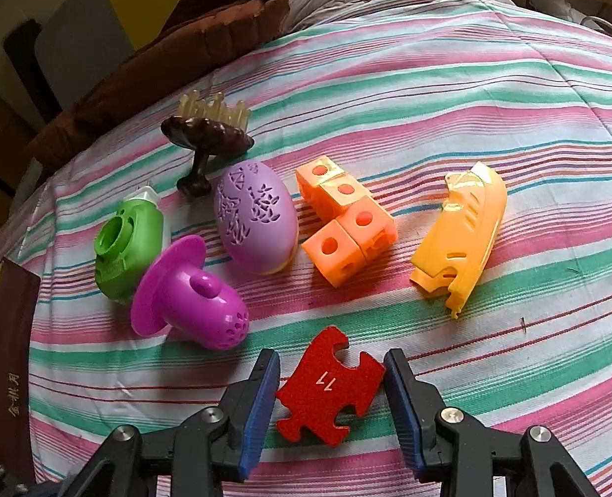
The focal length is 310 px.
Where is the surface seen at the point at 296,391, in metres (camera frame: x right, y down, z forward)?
(-0.004, 0.053, 0.105)

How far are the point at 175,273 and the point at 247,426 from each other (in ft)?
0.261

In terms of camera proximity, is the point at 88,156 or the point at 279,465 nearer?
the point at 279,465

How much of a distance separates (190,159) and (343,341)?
19.2 cm

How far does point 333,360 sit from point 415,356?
3.6cm

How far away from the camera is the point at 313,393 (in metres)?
0.104

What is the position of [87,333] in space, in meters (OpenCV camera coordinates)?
(-0.167, 0.058, 0.180)

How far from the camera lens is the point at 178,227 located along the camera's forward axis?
19.7 centimetres

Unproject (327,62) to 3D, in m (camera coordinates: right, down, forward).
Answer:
(0.016, -0.170, 0.240)

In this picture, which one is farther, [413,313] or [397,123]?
[397,123]

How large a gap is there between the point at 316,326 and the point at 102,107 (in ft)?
1.322

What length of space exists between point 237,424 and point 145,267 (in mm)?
116

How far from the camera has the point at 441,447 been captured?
6.0 centimetres

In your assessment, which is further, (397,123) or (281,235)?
(397,123)

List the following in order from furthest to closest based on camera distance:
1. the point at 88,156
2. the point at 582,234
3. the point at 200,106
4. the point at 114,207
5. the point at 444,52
1. the point at 88,156
2. the point at 114,207
3. the point at 444,52
4. the point at 200,106
5. the point at 582,234

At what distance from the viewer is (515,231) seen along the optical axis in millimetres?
126

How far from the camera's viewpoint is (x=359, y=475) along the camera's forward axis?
3.86 inches

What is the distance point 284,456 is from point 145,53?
16.05 inches

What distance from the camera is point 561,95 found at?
0.156 meters

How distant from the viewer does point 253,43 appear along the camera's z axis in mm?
276

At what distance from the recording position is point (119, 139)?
0.305m

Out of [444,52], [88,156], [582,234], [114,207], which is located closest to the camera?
[582,234]

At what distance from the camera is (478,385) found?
10.2 centimetres
